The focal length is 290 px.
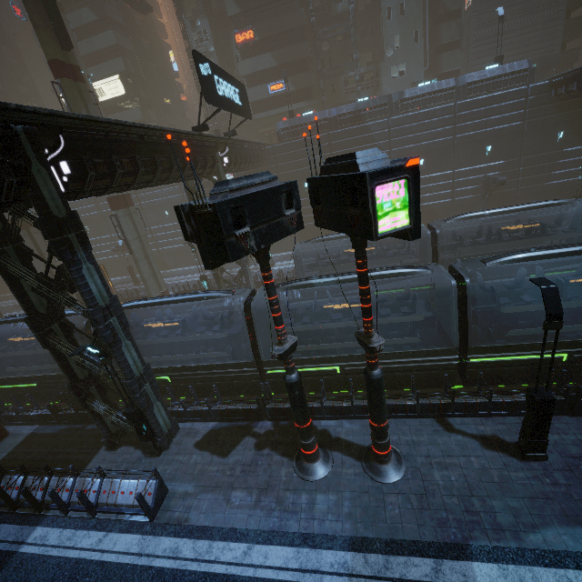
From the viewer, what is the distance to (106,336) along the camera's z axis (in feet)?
32.3

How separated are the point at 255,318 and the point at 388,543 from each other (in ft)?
27.4

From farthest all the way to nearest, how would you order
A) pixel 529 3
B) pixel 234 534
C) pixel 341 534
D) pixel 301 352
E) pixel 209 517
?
pixel 529 3 → pixel 301 352 → pixel 209 517 → pixel 234 534 → pixel 341 534

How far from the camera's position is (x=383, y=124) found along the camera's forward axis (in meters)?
28.9

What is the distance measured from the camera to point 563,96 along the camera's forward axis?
2489 cm

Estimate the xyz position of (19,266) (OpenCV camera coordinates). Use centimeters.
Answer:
(-926, -82, 992)

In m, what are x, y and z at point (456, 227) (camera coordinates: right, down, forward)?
(18.01, -6.90, 31.75)

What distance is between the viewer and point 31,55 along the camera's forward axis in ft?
239

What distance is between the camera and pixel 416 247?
28.5m

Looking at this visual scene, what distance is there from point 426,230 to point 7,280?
18.7m

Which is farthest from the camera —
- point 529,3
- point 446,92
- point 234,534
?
point 529,3

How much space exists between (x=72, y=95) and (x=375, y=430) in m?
28.1

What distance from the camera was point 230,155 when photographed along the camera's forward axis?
70.6 feet

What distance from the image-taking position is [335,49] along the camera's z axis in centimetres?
3822

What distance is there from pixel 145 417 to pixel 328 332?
8.81 meters

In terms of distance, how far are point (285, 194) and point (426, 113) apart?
28871 mm

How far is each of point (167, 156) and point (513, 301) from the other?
16.4m

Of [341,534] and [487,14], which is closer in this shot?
[341,534]

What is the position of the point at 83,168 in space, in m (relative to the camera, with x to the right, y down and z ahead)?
(-6.62, -3.90, 9.27)

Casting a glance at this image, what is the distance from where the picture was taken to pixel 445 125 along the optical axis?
28.3 m

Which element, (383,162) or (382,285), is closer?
(383,162)

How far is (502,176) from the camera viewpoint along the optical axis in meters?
26.5
